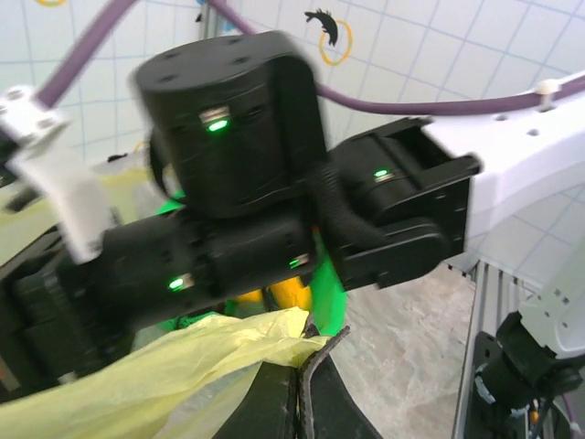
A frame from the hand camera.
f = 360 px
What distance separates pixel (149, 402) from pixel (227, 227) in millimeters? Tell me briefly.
Close to 75 mm.
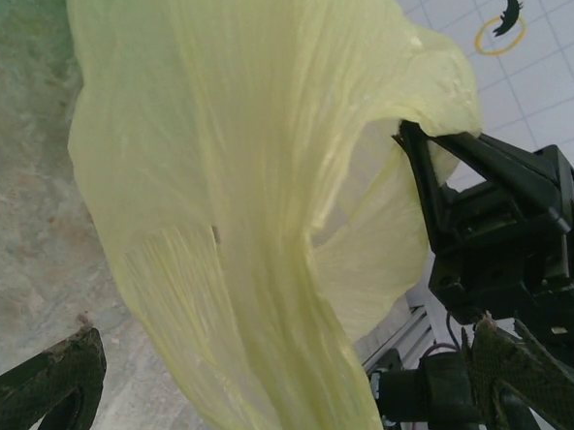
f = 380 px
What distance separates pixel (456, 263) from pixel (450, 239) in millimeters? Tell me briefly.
Close to 14 mm.
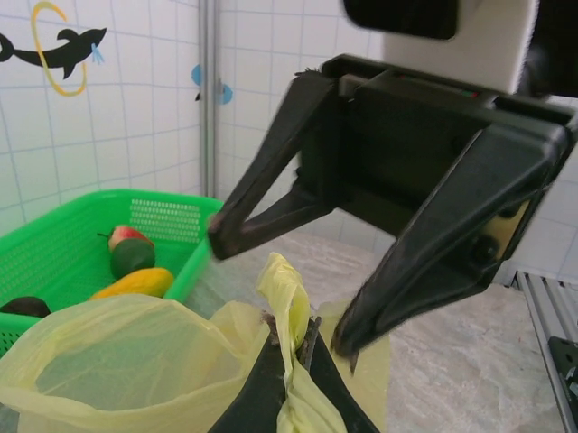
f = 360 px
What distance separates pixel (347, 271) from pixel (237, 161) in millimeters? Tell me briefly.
Close to 413 mm.
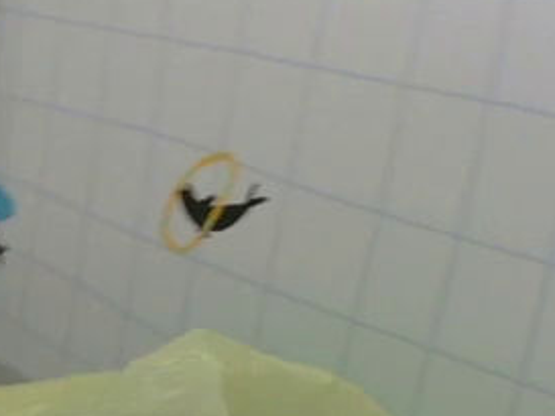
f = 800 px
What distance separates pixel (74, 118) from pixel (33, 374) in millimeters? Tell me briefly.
Close to 285 mm.
